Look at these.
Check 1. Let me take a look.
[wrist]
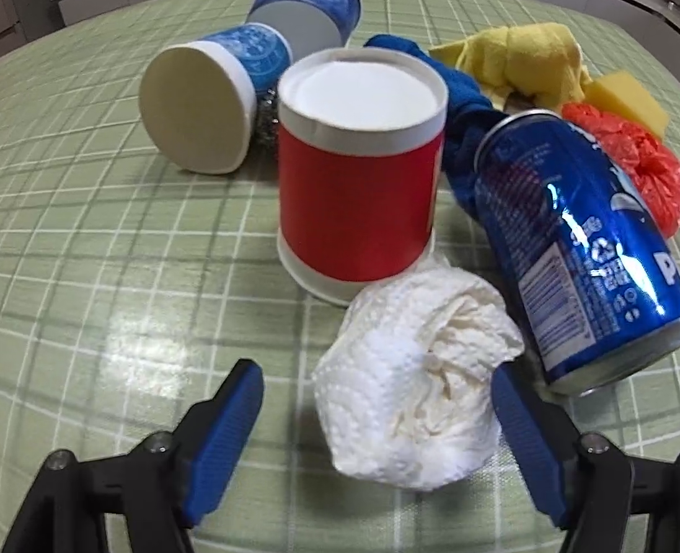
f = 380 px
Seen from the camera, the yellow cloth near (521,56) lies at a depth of 19.4 cm.
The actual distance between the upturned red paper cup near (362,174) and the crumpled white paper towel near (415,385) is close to 6.1 cm.
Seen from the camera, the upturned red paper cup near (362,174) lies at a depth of 10.2 cm.
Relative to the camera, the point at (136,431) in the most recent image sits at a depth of 12.7 cm.
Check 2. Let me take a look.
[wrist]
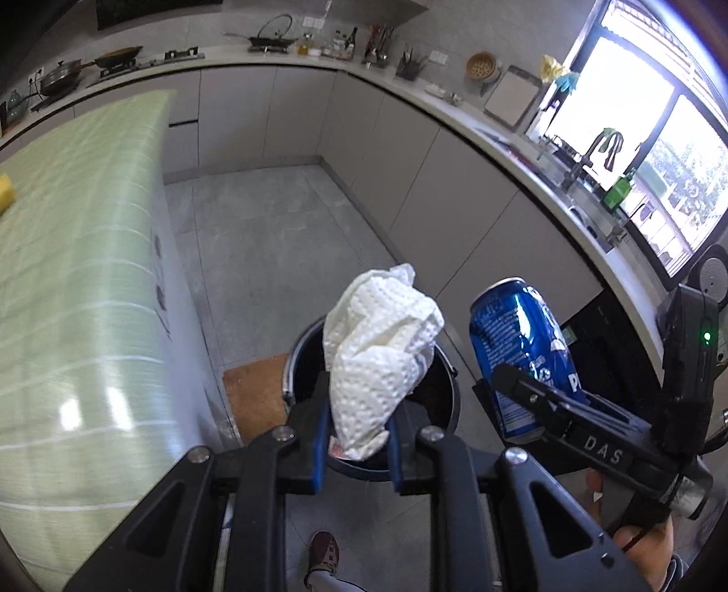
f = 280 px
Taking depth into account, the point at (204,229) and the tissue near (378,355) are 148.5 cm apart.
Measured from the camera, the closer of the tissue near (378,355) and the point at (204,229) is the tissue near (378,355).
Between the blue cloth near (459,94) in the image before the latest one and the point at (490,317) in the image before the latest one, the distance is 11.4 cm.
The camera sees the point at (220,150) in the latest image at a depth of 140.2 cm.
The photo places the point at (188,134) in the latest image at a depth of 117.6 cm.
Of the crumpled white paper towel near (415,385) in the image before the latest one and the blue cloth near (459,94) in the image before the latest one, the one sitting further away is the blue cloth.
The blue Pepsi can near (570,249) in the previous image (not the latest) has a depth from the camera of 10.4 cm.
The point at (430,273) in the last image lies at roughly 128.4 cm from the camera.
